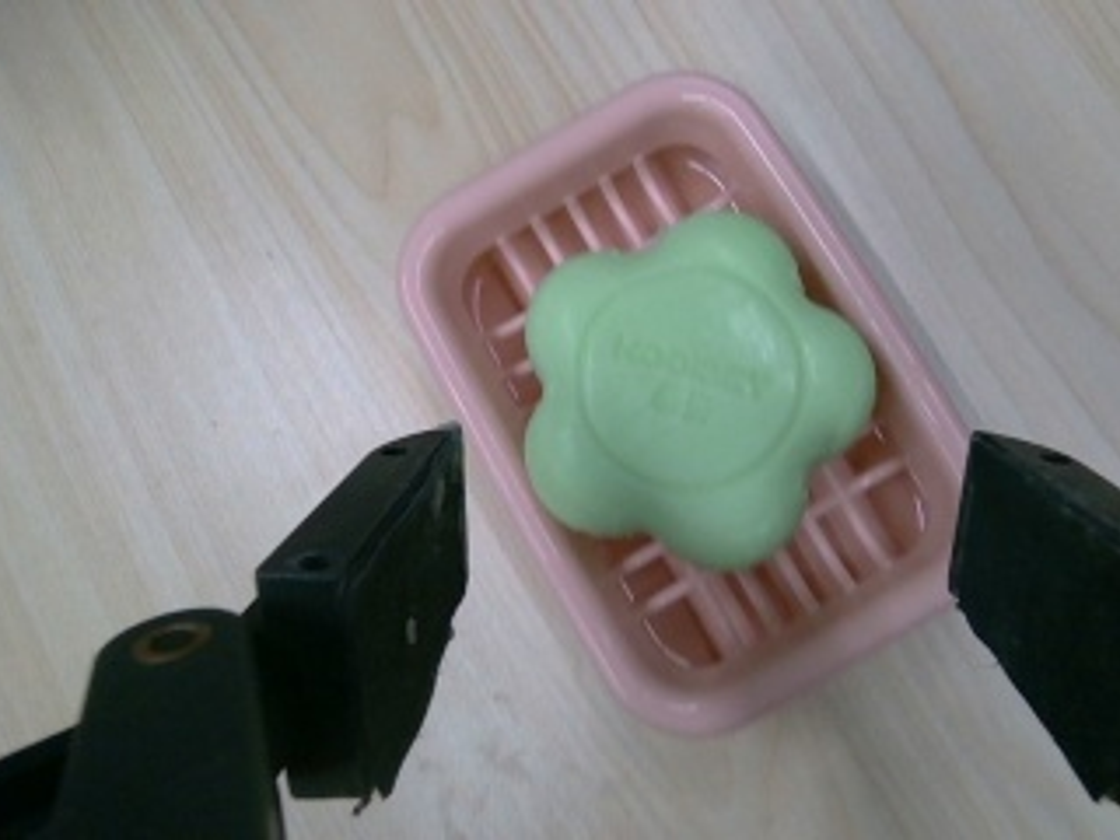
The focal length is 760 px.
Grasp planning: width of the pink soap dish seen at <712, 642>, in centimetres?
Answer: 8.4 centimetres
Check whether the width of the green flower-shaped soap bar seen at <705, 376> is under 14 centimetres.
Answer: yes
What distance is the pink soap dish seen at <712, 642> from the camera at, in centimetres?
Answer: 15.7 centimetres
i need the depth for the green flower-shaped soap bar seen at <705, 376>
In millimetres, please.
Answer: 130 millimetres
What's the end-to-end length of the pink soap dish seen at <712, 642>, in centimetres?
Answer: 11.9 centimetres
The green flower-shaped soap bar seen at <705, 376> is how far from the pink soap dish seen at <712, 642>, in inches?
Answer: 2.4 inches
